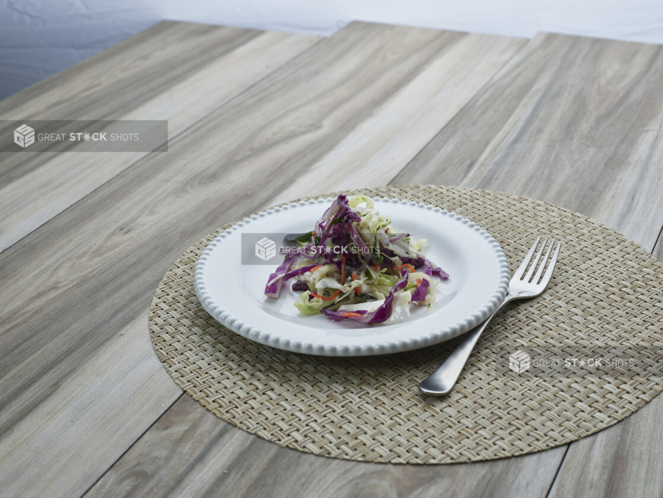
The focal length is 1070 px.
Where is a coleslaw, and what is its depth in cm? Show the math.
Location: (356, 266)
Edges: (283, 262), (448, 274)
Apparent size = √((448 - 283)² + (274 - 262)²) = 165 px
Actual size ≈ 12.6 cm
Distance from the camera = focal length × actual size / apparent size = 1070 × 12.6 / 165 = 81.7 cm
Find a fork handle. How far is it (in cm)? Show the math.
Location: (455, 360)
Edges: (428, 393), (507, 297)
Apparent size = √((507 - 428)² + (393 - 297)²) = 124 px
Actual size ≈ 8.7 cm
Distance from the camera = focal length × actual size / apparent size = 1070 × 8.7 / 124 = 75.1 cm
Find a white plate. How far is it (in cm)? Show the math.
Location: (348, 336)
Edges: (197, 291), (507, 278)
Apparent size = √((507 - 197)² + (291 - 278)²) = 310 px
Actual size ≈ 23.6 cm
Distance from the camera = focal length × actual size / apparent size = 1070 × 23.6 / 310 = 81.5 cm
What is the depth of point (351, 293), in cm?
80.3
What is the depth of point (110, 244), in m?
0.958
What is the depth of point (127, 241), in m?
0.962
